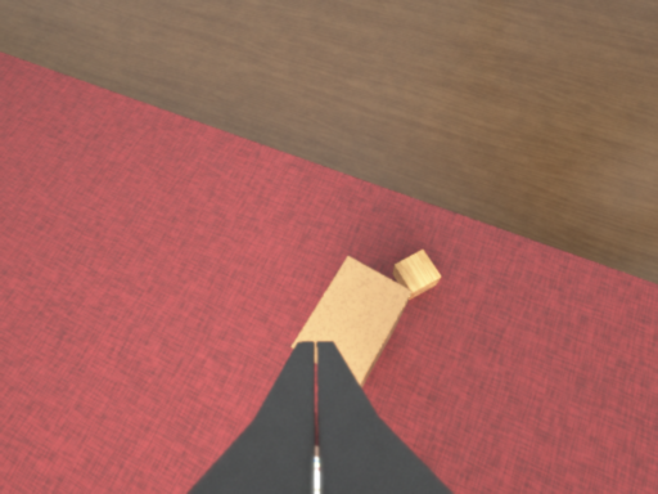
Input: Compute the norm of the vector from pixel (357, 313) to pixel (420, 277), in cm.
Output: About 19.8 centimetres.
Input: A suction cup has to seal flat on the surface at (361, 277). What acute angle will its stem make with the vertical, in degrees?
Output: About 0 deg.
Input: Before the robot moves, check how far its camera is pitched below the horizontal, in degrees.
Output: About 69 deg.
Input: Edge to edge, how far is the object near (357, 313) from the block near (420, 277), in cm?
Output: About 4.3 centimetres.
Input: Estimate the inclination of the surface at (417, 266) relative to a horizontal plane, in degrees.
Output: About 0 deg.
